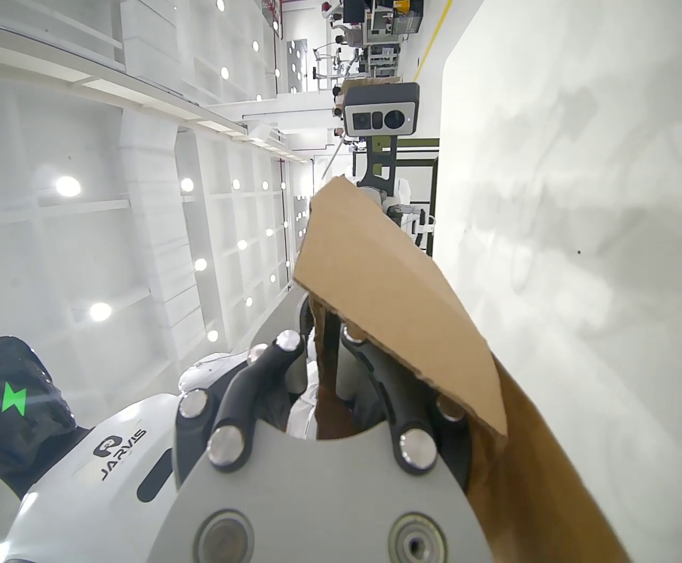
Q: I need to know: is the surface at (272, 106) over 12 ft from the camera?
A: Yes.
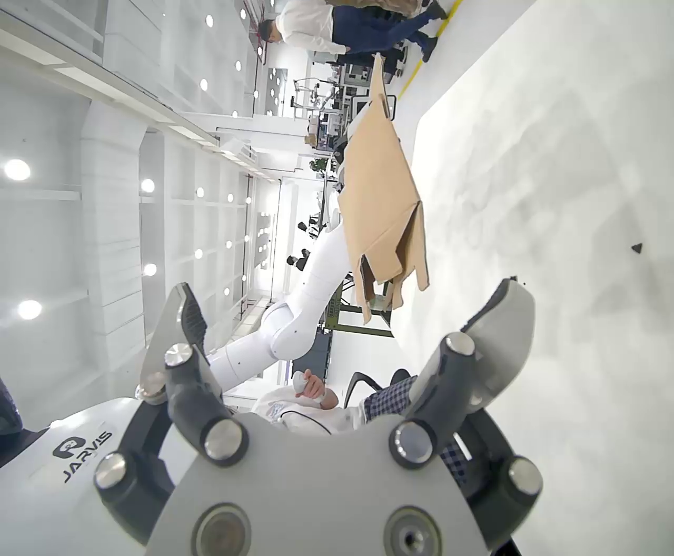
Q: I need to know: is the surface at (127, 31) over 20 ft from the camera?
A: No.
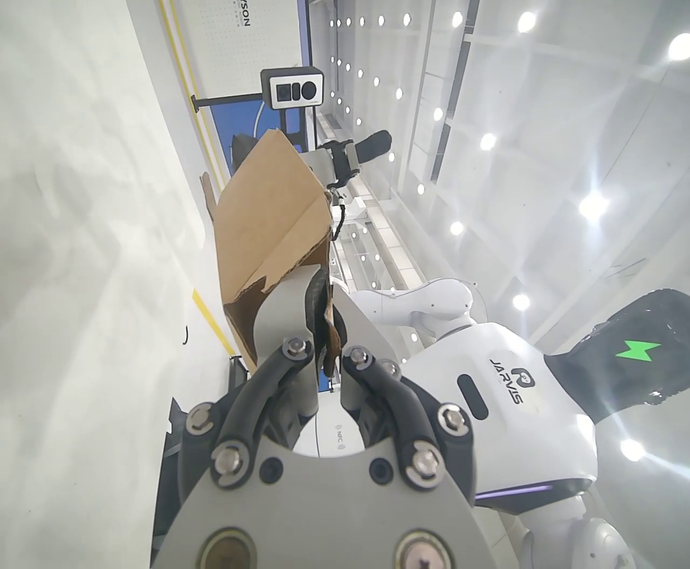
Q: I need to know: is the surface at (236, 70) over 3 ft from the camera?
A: Yes.
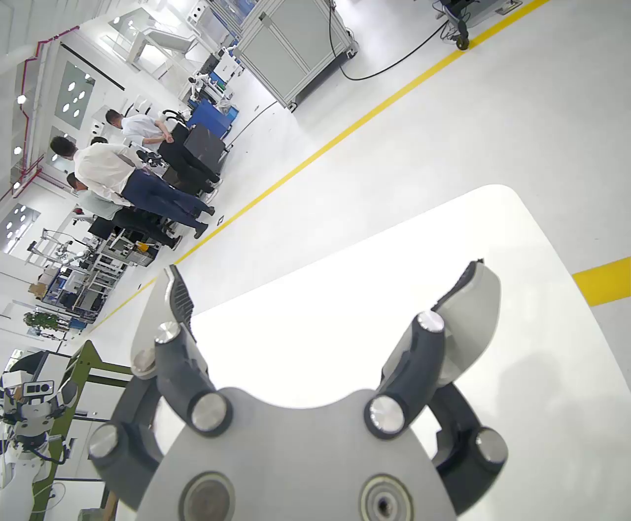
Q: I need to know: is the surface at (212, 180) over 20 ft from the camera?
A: No.
